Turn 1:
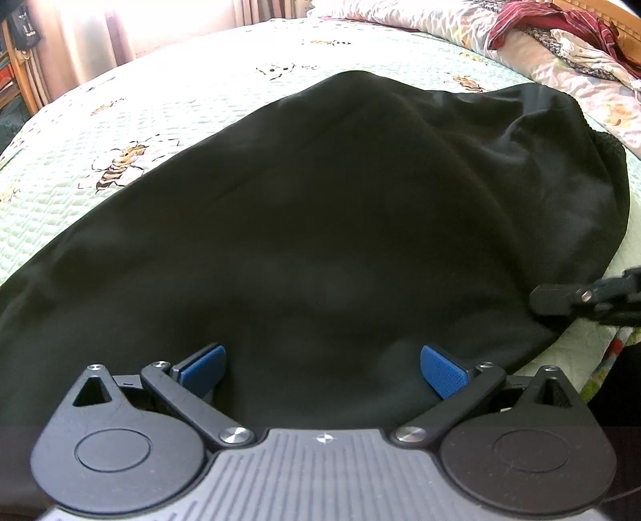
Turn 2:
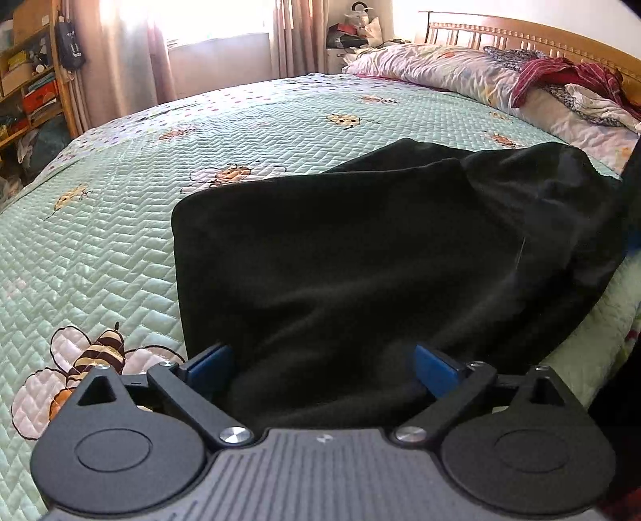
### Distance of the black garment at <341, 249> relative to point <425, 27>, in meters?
2.186

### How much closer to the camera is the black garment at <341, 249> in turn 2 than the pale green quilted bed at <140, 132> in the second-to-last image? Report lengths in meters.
0.135

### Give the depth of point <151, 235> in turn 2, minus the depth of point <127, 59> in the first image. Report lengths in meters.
-1.081

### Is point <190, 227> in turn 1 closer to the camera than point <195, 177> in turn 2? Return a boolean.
true

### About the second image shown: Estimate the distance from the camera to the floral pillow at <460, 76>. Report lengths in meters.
0.909

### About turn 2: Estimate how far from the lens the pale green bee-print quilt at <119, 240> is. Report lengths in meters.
0.273

